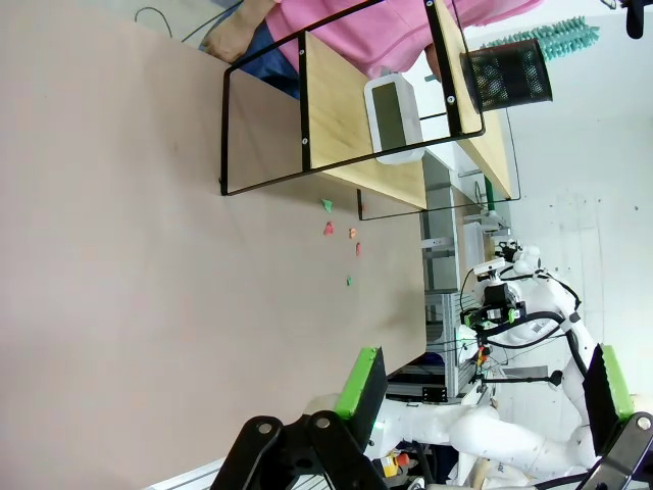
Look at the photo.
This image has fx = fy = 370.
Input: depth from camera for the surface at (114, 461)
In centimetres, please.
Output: That's 34.2 cm.
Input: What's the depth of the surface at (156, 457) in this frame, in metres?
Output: The depth is 0.407 m.
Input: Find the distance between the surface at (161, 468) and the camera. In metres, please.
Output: About 0.409 m.
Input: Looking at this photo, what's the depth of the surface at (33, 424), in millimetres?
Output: Estimated at 254 mm.
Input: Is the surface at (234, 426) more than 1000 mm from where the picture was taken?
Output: nope
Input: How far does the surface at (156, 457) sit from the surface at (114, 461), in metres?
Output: Around 0.073 m.
